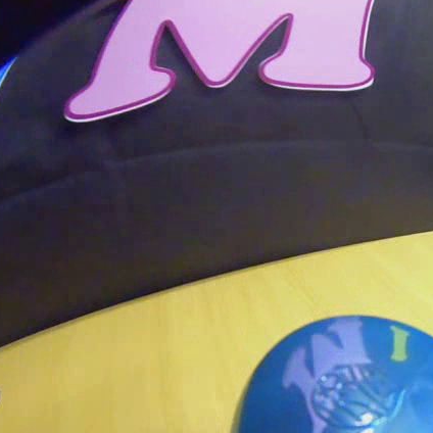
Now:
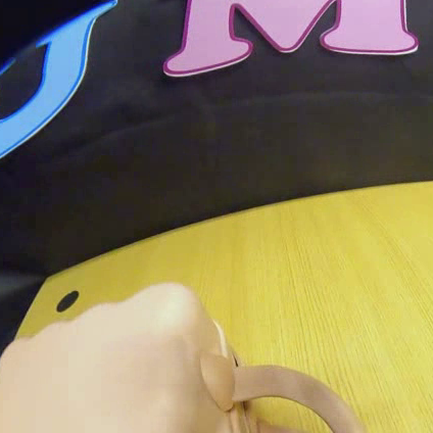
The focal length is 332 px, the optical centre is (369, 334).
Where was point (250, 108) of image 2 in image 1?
[168, 163]
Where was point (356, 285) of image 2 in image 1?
hidden
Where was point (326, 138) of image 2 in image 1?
[256, 199]
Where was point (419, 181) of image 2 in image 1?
[359, 241]
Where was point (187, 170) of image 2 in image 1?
[97, 243]
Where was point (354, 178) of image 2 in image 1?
[288, 244]
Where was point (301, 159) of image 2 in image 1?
[228, 226]
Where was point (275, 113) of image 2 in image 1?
[197, 170]
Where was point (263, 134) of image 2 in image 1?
[184, 196]
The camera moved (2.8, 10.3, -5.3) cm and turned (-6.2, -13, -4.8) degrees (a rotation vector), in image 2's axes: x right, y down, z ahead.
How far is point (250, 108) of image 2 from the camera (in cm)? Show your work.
Match in image 1: (168, 163)
Lens distortion: too large to triangulate
Depth by eye ≈ 35.2 cm
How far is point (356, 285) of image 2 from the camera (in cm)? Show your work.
Match in image 1: hidden, so can't triangulate
Depth by eye ≈ 40.4 cm
